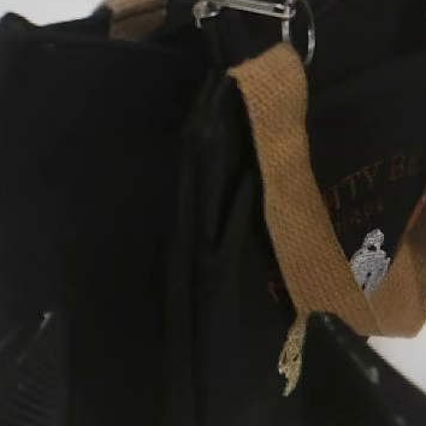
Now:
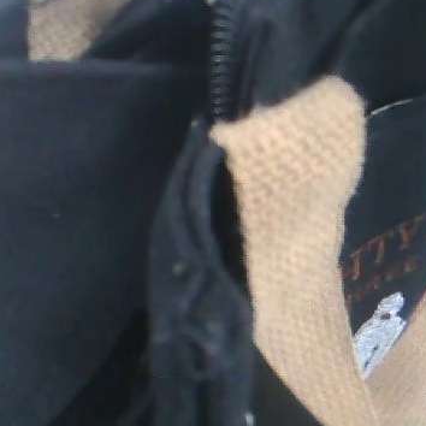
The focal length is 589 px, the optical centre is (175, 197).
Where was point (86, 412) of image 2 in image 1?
on the gripper
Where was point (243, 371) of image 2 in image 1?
on the gripper
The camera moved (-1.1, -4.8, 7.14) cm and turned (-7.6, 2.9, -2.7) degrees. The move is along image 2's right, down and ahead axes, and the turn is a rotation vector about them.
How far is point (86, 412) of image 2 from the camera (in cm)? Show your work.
Match in image 1: it moves with the camera, so can't triangulate
Estimated depth ≈ 8.1 cm
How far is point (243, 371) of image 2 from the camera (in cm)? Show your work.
Match in image 1: it moves with the camera, so can't triangulate
Estimated depth ≈ 8.9 cm
